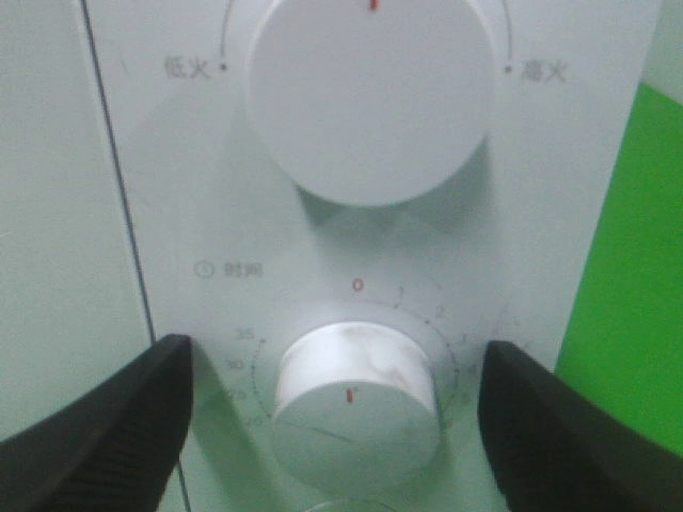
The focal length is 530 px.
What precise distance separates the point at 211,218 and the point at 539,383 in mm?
69

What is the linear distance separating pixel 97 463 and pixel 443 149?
65 mm

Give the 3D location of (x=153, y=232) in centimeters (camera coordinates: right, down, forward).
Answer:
(-3.8, -0.1, 10.7)

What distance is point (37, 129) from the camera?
0.321 feet

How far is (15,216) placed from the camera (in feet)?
0.35

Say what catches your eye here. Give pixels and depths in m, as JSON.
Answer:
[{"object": "timer knob", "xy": [359, 401], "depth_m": 0.108}]

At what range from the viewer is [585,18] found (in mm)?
88

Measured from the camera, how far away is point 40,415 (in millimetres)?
132

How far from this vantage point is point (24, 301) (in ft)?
0.38

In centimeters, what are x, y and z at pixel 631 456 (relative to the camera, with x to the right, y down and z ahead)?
(4.0, 3.1, 7.5)

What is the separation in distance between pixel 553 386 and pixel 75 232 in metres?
0.10

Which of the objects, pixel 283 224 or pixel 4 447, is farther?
pixel 283 224

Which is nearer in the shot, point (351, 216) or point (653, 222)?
point (351, 216)

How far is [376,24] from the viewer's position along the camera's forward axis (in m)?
0.07

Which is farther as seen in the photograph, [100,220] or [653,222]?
[653,222]

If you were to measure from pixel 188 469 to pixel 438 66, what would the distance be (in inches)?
4.77

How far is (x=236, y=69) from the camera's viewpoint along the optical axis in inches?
3.57

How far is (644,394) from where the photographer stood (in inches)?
10.15
